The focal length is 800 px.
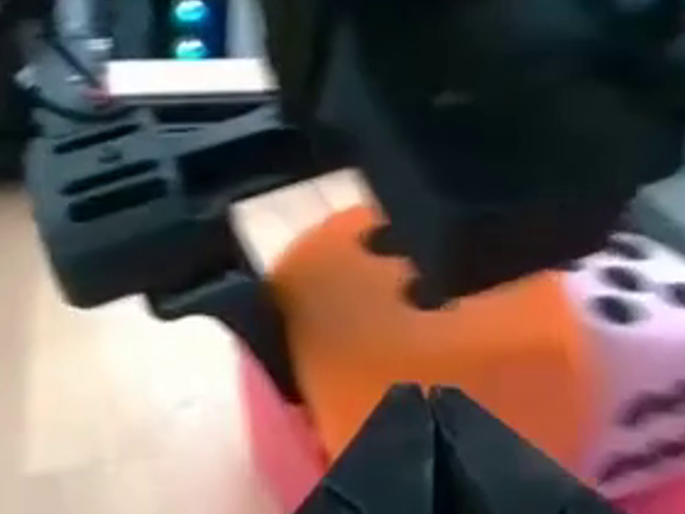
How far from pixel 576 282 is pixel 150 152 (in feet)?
0.523

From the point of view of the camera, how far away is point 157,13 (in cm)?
232.2

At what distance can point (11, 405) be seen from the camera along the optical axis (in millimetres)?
327

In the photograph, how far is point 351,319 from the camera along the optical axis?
0.213m

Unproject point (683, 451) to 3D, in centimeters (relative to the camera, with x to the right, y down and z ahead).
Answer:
(13.4, 7.6, 30.5)

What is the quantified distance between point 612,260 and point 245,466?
162 millimetres

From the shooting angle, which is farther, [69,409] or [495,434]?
[69,409]

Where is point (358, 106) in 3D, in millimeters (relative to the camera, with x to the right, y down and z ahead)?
(4, -34, 179)

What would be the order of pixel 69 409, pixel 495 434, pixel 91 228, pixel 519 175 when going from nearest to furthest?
1. pixel 495 434
2. pixel 519 175
3. pixel 91 228
4. pixel 69 409

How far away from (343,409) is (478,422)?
0.122 meters

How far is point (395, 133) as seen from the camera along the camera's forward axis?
0.552 feet

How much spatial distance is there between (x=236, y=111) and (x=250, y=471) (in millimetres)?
316

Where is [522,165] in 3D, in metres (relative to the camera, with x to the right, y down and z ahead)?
(0.036, -0.018, 0.160)

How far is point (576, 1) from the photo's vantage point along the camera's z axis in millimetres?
171

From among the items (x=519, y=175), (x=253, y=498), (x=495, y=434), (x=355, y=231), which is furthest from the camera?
(x=253, y=498)

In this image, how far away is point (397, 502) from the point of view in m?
0.071

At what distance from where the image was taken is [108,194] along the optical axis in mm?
192

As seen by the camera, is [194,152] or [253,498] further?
[253,498]

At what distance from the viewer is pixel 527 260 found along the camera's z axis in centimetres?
16.9

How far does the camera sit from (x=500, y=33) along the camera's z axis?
0.566 feet

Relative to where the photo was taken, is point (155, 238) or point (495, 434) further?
point (155, 238)

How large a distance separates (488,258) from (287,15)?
0.078 m

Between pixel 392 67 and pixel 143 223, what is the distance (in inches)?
2.66
